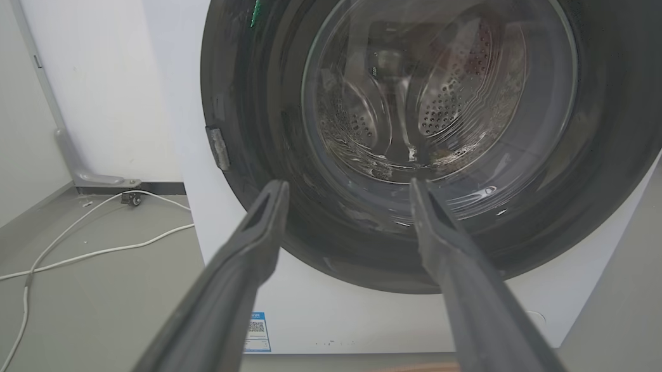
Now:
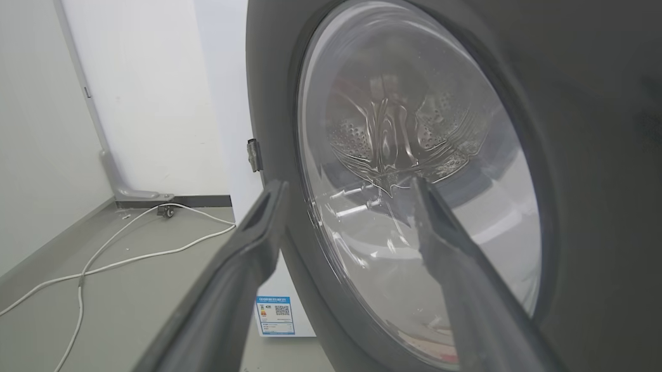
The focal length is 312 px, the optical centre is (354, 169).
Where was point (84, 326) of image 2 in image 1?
[28, 333]
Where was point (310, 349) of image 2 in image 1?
[290, 365]
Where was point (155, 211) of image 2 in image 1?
[118, 198]
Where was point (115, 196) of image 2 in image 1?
[74, 180]
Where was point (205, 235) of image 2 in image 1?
[174, 227]
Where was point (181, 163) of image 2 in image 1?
[148, 145]
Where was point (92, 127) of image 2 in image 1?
[44, 102]
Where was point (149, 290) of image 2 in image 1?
[106, 292]
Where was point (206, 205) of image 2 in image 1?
[177, 192]
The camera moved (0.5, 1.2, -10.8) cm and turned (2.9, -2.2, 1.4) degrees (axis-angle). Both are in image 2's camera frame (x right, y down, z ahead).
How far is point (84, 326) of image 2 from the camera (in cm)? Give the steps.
Same point in image 1: (28, 333)
Lens distortion: too large to triangulate
Depth by eye: about 72.8 cm
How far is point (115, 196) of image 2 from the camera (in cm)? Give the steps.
Same point in image 1: (74, 180)
Lens distortion: too large to triangulate
Depth by eye: about 115.3 cm
